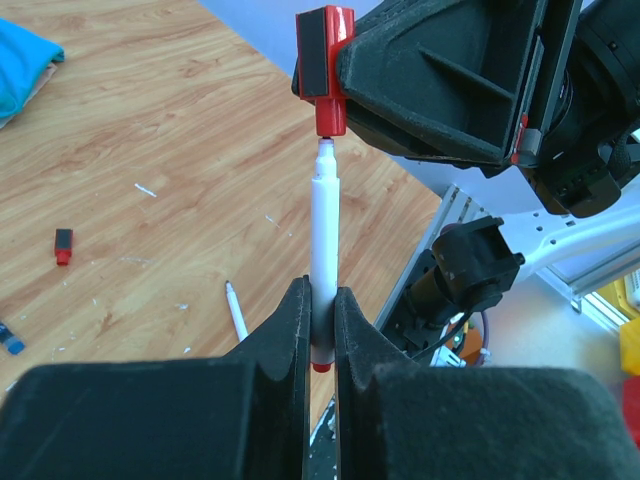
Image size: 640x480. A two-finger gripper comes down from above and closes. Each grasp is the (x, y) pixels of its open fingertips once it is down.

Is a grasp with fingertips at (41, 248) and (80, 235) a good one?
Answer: Yes

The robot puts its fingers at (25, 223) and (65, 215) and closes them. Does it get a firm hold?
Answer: No

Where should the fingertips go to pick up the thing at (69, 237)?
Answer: [[40, 249], [85, 250]]

